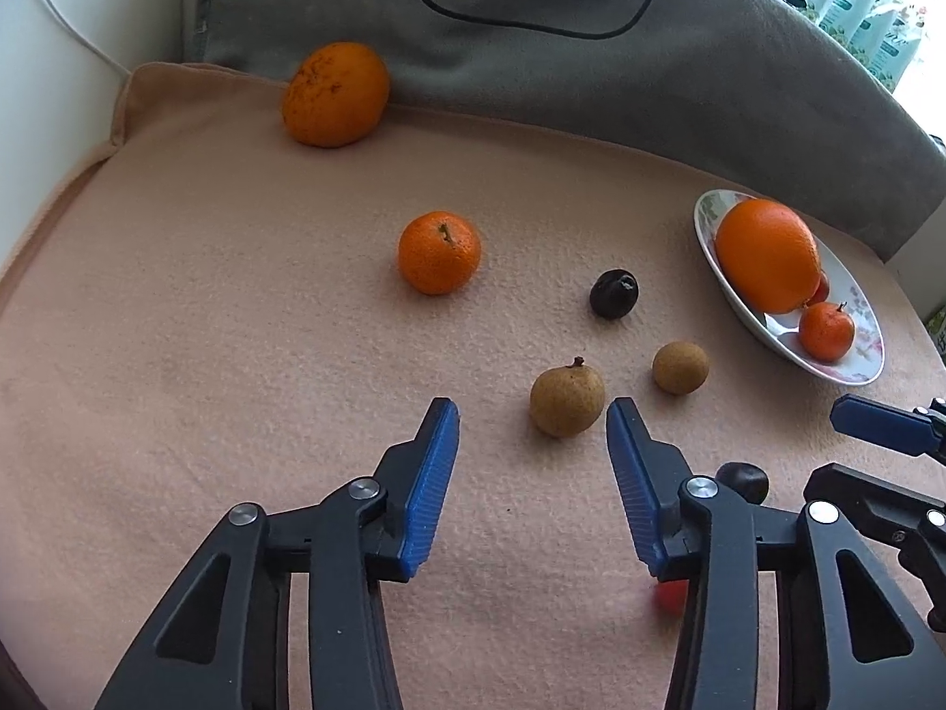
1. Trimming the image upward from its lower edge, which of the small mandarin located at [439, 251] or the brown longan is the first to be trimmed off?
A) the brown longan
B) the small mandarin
A
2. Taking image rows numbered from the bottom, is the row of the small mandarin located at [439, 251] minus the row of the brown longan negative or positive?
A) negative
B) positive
B
